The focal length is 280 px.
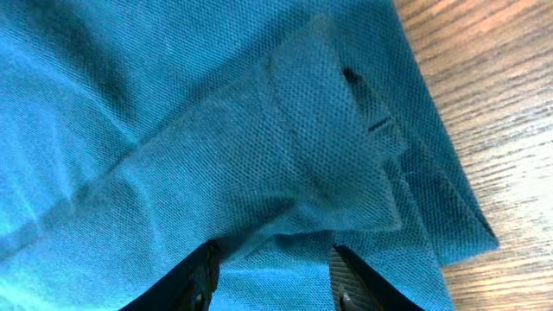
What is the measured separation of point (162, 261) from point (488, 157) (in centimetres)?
14.0

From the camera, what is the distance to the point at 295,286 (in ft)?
0.402

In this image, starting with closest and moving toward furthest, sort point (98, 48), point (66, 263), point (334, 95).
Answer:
point (334, 95)
point (98, 48)
point (66, 263)

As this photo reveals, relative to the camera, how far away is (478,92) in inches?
3.48

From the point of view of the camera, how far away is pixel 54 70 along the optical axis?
11.6cm

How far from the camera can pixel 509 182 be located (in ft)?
0.309

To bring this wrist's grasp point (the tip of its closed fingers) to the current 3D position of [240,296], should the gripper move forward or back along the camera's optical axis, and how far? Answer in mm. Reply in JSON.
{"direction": "forward", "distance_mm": 36}

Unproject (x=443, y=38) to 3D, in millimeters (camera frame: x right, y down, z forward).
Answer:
(53, -36, 87)

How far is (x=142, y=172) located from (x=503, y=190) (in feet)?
0.452

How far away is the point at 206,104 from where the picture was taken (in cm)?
10.5

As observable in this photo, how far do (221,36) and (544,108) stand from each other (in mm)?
106

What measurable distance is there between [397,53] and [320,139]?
1.49 inches

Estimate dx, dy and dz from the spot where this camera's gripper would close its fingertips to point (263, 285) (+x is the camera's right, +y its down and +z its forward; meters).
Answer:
(-0.004, 0.025, 0.032)

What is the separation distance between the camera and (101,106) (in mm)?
118

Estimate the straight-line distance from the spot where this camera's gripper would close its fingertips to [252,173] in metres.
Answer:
0.030

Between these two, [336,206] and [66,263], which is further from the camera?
[66,263]

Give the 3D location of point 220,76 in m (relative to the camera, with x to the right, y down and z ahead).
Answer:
(-0.020, -0.029, 0.105)

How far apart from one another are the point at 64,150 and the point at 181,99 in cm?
7.1

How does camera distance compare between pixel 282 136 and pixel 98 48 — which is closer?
pixel 282 136

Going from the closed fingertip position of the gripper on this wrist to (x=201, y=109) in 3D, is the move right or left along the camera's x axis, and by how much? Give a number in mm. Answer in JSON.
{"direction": "left", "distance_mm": 27}

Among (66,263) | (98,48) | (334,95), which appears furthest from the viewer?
(66,263)

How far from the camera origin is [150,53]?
10.8 cm

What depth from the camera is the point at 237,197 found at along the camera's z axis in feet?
0.348

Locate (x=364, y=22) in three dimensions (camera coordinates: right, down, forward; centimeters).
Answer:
(2.9, -4.2, 8.9)

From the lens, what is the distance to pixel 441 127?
0.306 ft

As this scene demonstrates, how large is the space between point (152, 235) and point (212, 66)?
3.23 inches
